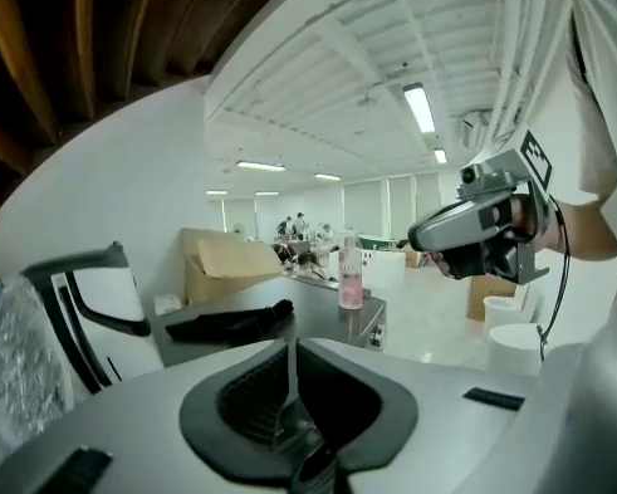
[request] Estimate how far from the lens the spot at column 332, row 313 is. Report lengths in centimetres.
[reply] around 53.8 centimetres
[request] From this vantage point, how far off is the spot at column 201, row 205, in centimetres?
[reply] around 141.8 centimetres
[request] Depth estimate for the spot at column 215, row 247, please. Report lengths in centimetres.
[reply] around 101.5 centimetres
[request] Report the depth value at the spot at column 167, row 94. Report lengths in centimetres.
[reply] around 98.8 centimetres
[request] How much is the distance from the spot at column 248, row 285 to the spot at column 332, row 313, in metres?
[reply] around 0.647 metres
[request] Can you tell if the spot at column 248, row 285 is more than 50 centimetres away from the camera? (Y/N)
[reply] Y
